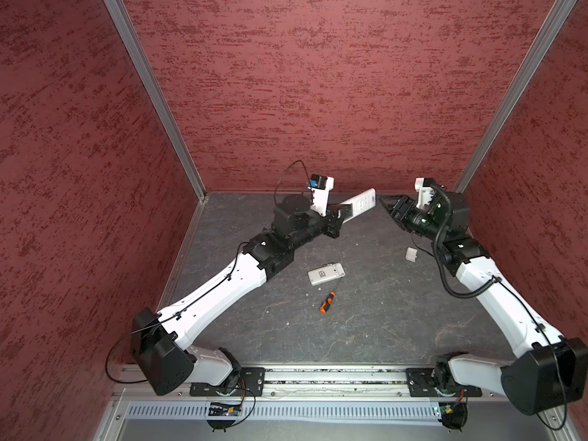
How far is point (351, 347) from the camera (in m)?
0.817
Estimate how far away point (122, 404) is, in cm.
72.1
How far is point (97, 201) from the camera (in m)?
0.681
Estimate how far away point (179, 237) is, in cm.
110.6
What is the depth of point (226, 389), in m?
0.654
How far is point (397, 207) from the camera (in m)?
0.670
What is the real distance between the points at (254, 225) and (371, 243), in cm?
49.1
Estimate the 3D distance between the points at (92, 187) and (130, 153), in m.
0.189
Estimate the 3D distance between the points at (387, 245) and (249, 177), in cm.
67.2
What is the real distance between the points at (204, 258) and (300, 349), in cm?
48.9
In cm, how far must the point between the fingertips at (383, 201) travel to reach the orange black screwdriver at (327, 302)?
38.3
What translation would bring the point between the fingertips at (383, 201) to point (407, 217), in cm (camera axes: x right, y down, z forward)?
4.0, 4.5, -8.4
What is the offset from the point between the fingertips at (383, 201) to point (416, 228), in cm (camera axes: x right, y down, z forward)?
5.9, 7.1, -9.6
